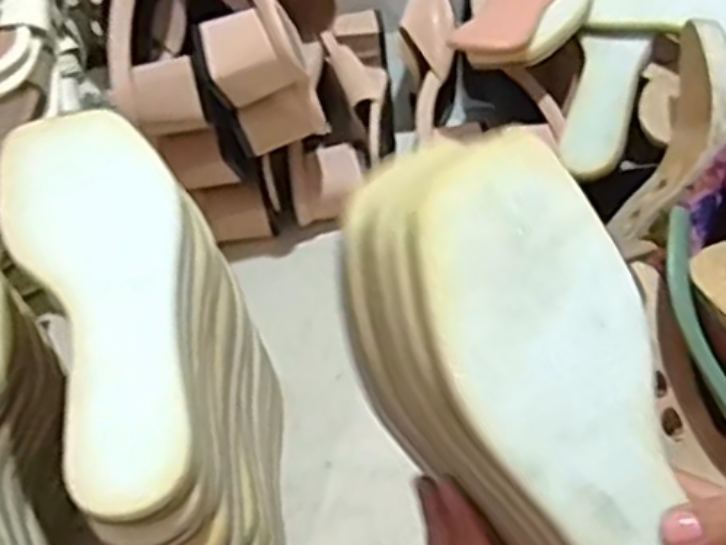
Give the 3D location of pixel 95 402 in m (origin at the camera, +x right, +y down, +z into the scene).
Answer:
(-0.115, 0.059, 0.432)

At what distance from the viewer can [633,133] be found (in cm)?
71.4

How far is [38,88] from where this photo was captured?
0.656 metres

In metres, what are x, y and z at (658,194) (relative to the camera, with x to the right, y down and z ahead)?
(0.219, -0.058, 0.655)

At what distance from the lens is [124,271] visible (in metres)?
0.468

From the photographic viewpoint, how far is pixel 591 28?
759 millimetres

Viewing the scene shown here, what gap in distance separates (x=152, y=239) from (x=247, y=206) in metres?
0.273

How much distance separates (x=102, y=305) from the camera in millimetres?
460

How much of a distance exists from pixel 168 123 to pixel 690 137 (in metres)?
0.372

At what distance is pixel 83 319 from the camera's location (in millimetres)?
461

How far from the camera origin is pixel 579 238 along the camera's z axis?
34.0cm

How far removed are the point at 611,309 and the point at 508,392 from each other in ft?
0.181

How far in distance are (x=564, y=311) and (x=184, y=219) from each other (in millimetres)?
236

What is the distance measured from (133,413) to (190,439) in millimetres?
27

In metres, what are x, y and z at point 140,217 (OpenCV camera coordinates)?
(-0.106, -0.026, 0.484)

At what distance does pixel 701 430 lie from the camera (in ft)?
1.923

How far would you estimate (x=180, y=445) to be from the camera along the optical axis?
1.382 feet

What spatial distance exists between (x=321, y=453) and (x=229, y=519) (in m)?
0.190
